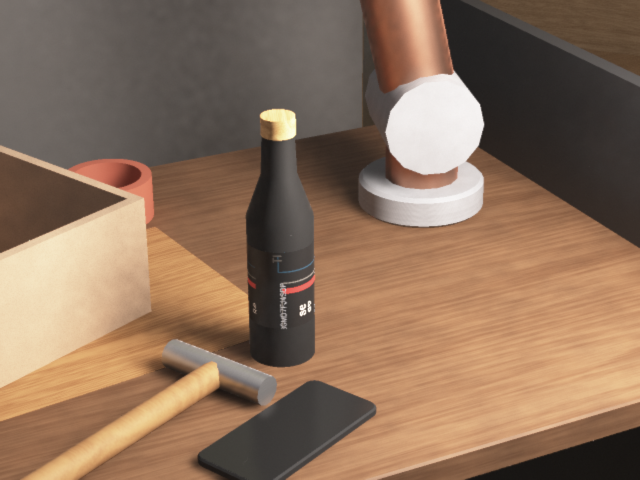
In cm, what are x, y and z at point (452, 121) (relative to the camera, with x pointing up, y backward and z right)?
(12.5, -155.4, 14.0)

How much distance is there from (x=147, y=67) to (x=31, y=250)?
0.70 metres

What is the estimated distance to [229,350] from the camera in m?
1.36

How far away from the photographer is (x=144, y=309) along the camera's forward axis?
1417 millimetres

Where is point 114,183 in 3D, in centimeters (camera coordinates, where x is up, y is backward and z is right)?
(6.4, -165.4, -23.1)

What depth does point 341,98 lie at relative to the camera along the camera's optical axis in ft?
6.88

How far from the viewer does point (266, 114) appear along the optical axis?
125.8 cm

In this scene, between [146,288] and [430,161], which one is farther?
[430,161]

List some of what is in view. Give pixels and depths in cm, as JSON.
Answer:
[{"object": "bottle", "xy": [280, 252], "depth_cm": 127.9}, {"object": "hammer", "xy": [161, 408], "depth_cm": 122.6}]

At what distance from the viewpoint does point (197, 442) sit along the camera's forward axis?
121.9 cm

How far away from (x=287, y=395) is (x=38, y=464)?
22.0cm

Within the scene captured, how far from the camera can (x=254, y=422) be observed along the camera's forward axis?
123.1cm

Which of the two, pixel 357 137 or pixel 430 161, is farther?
pixel 357 137

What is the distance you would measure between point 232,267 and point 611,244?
0.40 m

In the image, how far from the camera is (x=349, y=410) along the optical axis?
1.25 metres

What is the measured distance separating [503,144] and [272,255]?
0.55 m

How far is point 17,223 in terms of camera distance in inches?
59.23

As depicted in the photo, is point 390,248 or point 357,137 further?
point 357,137
